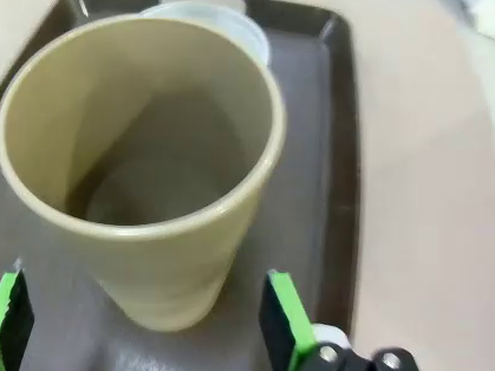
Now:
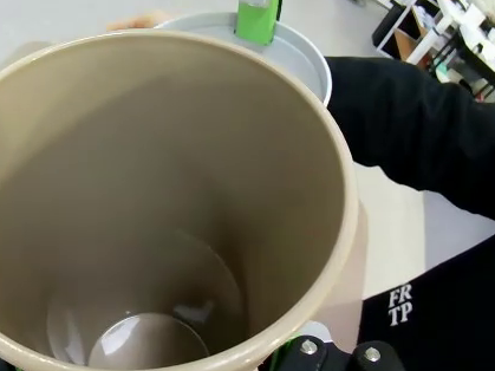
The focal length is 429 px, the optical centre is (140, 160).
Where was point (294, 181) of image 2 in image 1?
on the gripper
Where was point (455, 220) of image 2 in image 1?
out of view
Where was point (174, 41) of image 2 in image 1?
moved
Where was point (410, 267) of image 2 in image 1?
out of view
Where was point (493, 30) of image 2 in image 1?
out of view
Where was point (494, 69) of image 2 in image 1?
out of view
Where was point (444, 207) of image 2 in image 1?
out of view
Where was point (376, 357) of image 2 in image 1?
on the gripper
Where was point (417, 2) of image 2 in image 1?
out of view
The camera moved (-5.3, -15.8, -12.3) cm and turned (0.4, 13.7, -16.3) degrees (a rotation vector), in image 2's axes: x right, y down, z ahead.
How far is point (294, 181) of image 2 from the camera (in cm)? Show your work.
Same point in image 1: it moves with the camera, so can't triangulate
Depth by eye ≈ 10.4 cm
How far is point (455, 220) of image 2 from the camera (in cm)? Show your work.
Same point in image 1: out of view, so can't triangulate
Depth by eye ≈ 192.4 cm
